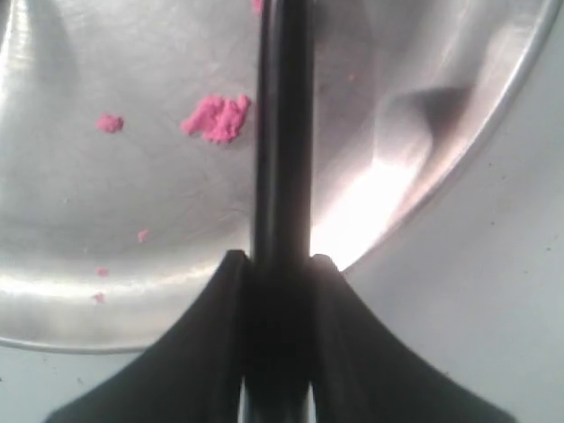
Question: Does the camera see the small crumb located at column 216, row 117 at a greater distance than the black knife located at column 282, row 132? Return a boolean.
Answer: True

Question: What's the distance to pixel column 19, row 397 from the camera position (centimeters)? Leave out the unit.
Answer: 17.0

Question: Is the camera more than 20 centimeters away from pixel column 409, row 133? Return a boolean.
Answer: False

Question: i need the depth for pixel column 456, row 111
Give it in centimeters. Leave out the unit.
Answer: 12.5

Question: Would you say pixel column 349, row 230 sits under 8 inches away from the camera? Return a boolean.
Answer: True

